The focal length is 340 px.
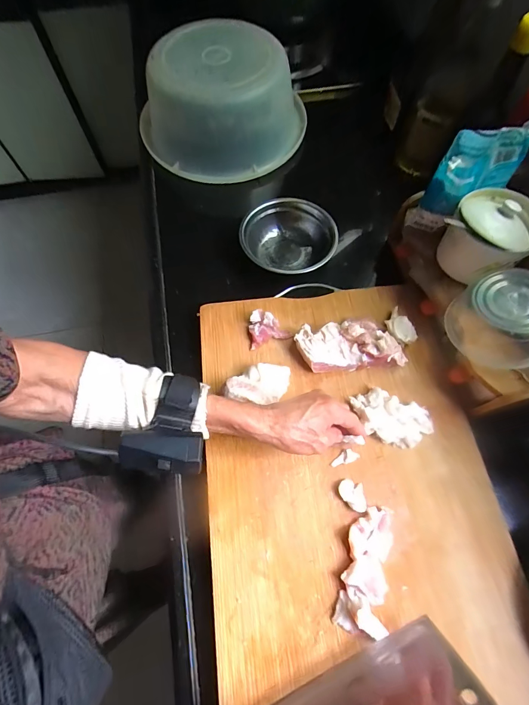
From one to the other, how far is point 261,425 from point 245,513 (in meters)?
0.129

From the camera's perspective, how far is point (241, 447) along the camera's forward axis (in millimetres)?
423

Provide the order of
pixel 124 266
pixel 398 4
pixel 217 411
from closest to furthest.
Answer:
pixel 217 411 < pixel 398 4 < pixel 124 266

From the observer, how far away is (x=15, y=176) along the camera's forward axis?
63.49 inches

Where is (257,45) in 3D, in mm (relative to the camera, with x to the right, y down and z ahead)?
(-13, -522, 581)

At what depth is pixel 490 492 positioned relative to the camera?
0.404m

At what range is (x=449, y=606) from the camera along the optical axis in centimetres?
35.6

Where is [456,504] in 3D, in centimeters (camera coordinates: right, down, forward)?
(22.2, 17.6, 39.5)

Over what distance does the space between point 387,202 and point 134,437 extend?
84.6 cm

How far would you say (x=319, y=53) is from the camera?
2.556ft

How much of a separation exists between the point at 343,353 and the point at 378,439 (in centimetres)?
11.8

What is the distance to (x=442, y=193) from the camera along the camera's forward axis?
44.1cm

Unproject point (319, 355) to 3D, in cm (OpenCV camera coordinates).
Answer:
(7.3, 0.4, 45.2)

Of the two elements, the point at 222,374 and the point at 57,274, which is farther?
the point at 57,274

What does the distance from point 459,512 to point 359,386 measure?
18.0cm

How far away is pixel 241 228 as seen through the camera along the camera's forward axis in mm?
535

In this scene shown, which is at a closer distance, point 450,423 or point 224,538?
point 224,538

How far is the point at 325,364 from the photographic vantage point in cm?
45.2

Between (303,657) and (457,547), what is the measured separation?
0.650 ft

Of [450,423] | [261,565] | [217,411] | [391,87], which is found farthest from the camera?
[391,87]

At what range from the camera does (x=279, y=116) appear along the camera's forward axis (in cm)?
59.7

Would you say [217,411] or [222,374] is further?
[222,374]

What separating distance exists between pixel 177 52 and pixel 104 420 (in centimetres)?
69.2
